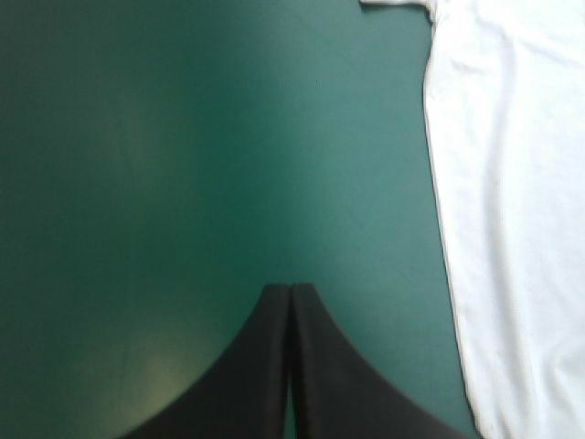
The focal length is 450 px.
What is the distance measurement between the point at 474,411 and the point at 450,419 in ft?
0.062

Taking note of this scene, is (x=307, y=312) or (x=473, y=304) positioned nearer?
(x=307, y=312)

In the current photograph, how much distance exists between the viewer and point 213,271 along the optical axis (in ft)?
1.278

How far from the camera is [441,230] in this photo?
37.1 cm

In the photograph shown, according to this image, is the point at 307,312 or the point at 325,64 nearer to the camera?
the point at 307,312

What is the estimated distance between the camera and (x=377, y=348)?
0.356 meters

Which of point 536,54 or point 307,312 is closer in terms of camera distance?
point 307,312

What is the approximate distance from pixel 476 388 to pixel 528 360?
4.3 centimetres

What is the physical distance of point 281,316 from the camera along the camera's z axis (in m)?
0.097

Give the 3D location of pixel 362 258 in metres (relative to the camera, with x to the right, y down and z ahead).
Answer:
(0.061, 0.051, 0.374)

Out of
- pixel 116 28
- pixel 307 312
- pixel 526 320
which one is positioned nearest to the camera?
pixel 307 312

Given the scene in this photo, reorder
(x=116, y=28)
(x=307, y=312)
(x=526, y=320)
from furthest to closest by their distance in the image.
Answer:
(x=116, y=28) → (x=526, y=320) → (x=307, y=312)

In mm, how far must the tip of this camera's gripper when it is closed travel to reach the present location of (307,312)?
23

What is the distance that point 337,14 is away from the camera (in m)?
0.436

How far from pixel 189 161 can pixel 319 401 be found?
0.369m

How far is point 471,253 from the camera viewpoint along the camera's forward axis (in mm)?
363

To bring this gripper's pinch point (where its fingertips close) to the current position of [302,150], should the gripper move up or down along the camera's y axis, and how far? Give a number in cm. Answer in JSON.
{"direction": "up", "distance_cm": 7.3}

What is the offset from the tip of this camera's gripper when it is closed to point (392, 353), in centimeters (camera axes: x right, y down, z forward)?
(7.9, 9.0, 23.3)

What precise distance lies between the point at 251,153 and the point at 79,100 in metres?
0.185

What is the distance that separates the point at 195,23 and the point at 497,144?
30.7 centimetres

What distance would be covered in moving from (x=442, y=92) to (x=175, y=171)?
9.88 inches

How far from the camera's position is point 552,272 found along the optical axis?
0.352 meters

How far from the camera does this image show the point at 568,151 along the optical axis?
374 mm

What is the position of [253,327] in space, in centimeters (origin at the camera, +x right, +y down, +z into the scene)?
(-0.7, 2.7, 9.2)

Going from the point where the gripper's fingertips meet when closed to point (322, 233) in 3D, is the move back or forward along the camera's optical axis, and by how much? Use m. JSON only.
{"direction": "forward", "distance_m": 0.264}

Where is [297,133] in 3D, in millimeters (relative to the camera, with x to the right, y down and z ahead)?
(8, -58, 410)

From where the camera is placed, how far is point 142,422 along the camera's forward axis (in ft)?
1.196
